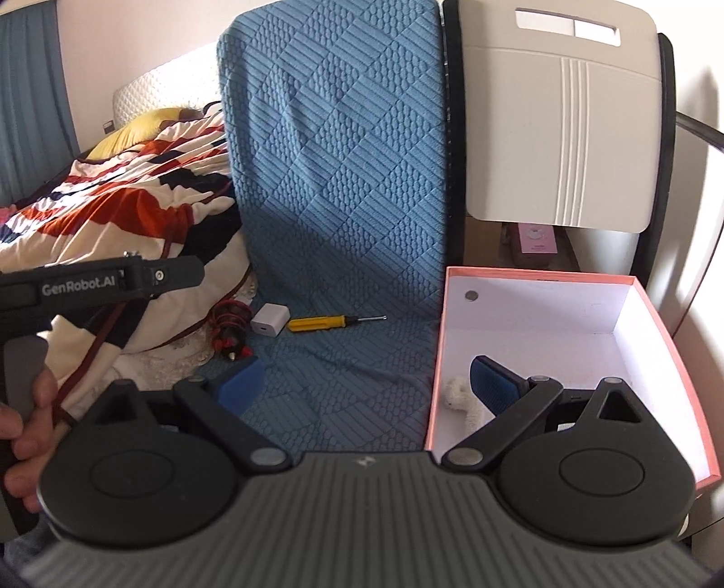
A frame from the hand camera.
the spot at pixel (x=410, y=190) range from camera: 46 cm
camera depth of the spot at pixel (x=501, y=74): 34 cm
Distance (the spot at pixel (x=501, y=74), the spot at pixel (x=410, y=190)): 21 cm
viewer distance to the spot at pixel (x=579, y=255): 114 cm
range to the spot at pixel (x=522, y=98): 35 cm
